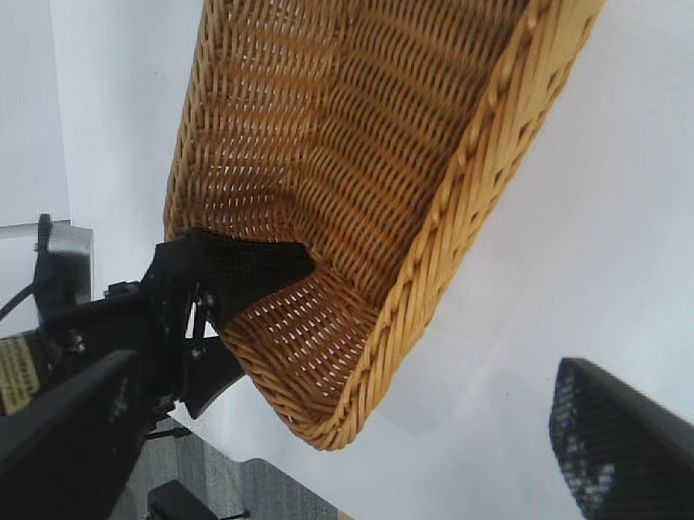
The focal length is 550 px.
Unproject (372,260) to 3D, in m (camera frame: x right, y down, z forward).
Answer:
(0.013, 0.007, 0.325)

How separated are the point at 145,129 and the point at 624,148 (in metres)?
0.429

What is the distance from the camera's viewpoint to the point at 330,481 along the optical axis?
1.293 ft

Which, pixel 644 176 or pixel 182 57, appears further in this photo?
pixel 182 57

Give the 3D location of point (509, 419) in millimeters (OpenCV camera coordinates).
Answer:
(81, 87, 284)

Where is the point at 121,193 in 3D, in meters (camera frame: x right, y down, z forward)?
(-0.236, -0.057, 0.579)

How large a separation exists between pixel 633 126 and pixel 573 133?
0.081ft

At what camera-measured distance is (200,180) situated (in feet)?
1.066

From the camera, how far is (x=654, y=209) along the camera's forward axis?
0.746ft

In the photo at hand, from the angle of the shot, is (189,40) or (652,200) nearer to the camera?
(652,200)

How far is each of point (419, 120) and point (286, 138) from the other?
91mm

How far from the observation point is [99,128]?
598 millimetres

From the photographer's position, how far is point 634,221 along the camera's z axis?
23.3cm

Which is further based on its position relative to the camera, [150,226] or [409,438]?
[150,226]

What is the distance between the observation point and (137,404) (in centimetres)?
11.6

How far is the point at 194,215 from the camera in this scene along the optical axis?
33.3 centimetres

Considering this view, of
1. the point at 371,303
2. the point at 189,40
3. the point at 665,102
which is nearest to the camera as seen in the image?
the point at 665,102

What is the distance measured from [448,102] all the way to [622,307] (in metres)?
0.126

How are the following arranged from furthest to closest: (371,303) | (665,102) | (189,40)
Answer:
(189,40) → (371,303) → (665,102)

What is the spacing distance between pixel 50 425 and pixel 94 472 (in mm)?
19

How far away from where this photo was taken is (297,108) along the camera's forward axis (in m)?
0.336

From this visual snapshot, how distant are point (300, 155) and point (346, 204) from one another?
0.047 metres

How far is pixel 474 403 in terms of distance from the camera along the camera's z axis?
0.298 metres
